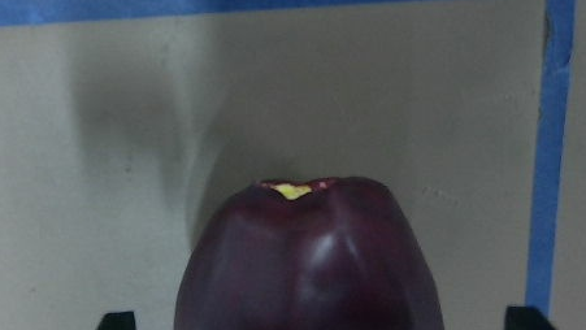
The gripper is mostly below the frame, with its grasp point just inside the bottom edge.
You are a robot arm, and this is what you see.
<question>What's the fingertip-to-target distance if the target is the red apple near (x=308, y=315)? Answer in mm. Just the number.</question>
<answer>3</answer>
